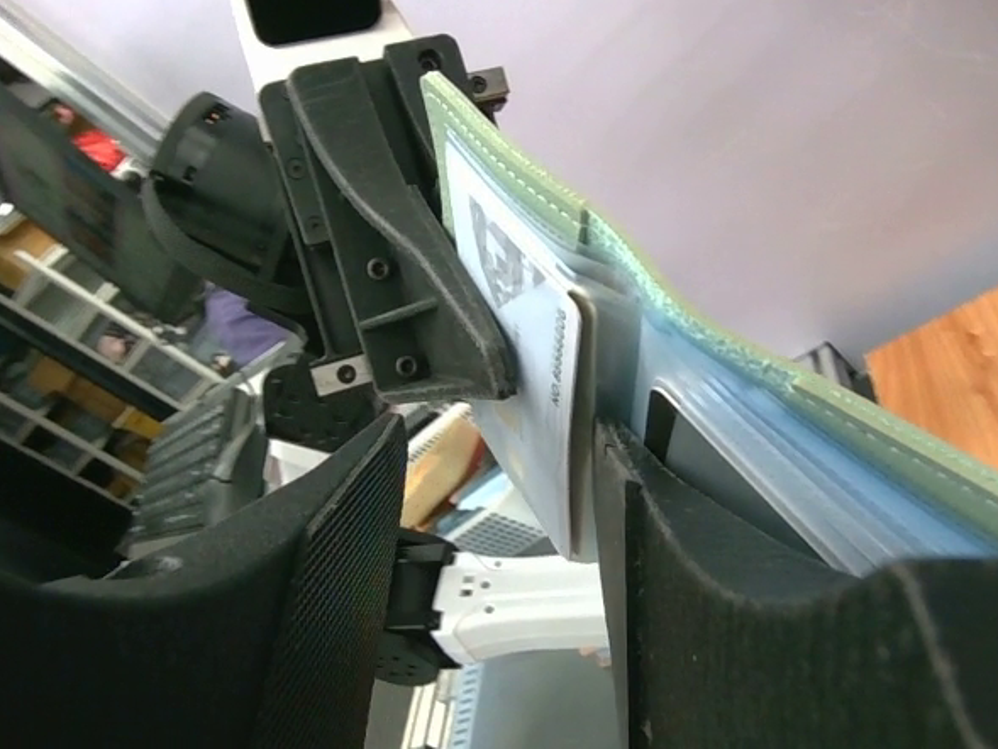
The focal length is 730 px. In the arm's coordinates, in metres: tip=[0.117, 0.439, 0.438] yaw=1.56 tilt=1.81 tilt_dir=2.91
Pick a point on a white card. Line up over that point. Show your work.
White card: at (549, 382)
Spot straight below the gripper: (553, 477)
Gap right in the image ≈ 0.016 m
Gap up in the image ≈ 0.001 m
Image right, in the arm's axes = (cos(yaw), sin(yaw)) = (cos(1.56), sin(1.56)) = (0.011, 1.000)
Image up, in the arm's axes = (-sin(yaw), cos(yaw)) = (-1.000, 0.011)
Move = gap right × image right + gap up × image up = 0.016 × (0.011, 1.000) + 0.001 × (-1.000, 0.011) = (-0.001, 0.016) m
Goal = tip + move = (0.117, 0.439) + (-0.001, 0.016) = (0.116, 0.455) m
Distance to move = √((-0.001)² + 0.016²) = 0.016 m
Lined up before moving (within 0.02 m)? 0.016 < 0.02, so yes
